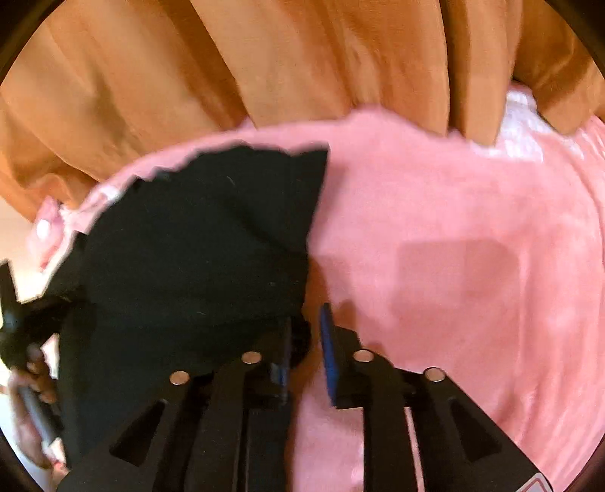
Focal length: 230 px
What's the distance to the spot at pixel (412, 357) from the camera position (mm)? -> approx. 112 mm
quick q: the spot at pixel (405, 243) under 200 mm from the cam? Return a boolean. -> true
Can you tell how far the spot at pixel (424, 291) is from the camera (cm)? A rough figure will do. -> approx. 13 cm
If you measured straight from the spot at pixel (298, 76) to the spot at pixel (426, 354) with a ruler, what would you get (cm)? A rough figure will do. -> approx. 25 cm
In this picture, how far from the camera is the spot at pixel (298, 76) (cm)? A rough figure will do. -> approx. 18 cm
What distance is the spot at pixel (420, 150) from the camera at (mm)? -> approx. 181 mm
